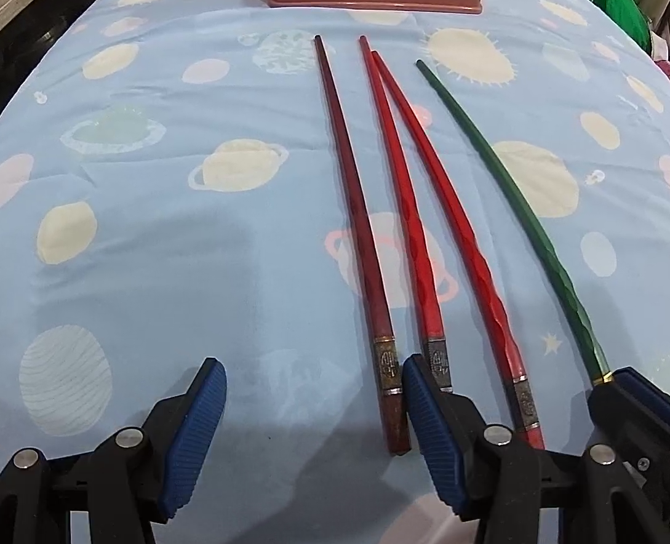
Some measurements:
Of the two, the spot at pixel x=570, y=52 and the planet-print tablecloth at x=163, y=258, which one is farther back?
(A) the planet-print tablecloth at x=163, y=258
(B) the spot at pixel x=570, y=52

B

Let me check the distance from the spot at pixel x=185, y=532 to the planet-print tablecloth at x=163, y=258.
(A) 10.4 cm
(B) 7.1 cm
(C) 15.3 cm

A

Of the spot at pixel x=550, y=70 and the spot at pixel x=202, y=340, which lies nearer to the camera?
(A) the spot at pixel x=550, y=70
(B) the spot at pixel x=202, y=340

B

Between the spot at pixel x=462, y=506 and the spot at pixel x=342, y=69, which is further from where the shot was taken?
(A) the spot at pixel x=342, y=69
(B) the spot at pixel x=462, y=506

A

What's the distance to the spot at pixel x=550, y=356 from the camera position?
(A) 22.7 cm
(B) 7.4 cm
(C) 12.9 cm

C

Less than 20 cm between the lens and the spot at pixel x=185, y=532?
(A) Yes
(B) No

A

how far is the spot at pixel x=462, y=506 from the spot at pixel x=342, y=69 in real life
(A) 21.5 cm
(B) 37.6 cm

A

